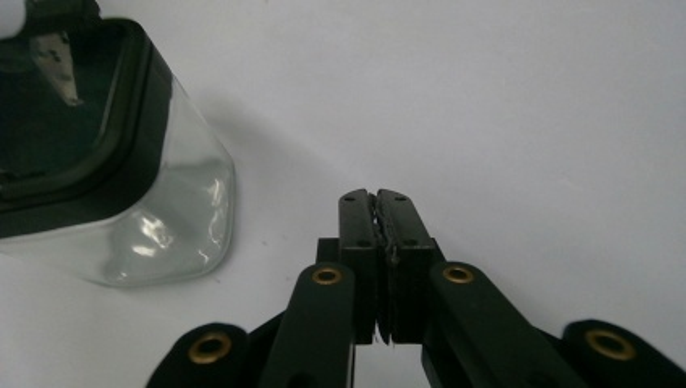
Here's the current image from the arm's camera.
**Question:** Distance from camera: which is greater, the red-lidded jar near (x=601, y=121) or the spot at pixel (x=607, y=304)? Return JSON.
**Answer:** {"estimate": null}

